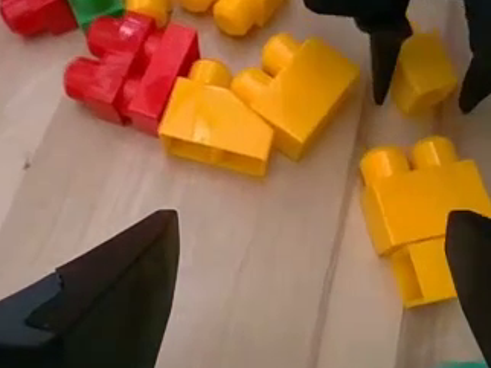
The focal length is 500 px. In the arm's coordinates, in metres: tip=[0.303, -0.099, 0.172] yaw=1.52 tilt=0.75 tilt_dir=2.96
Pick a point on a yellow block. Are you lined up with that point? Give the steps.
Yellow block: pixel (295, 90)
Going straight down, the gripper lands at: (248, 313)
Error right in the picture ≈ 0.022 m
Error up in the picture ≈ 0.121 m
Picture right, in the arm's axes = (cos(yaw), sin(yaw)) = (cos(1.52), sin(1.52)) = (0.051, 0.999)
Picture up, in the arm's axes = (-sin(yaw), cos(yaw)) = (-0.999, 0.051)
Move = error right × picture right + error up × picture up = 0.022 × (0.051, 0.999) + 0.121 × (-0.999, 0.051) = (-0.120, 0.028) m
Target = tip + move = (0.303, -0.099) + (-0.120, 0.028) = (0.183, -0.071) m
Distance to move = √((-0.120)² + 0.028²) = 0.123 m
Lined up (within 0.02 m)? 0.123 ≥ 0.02, so no
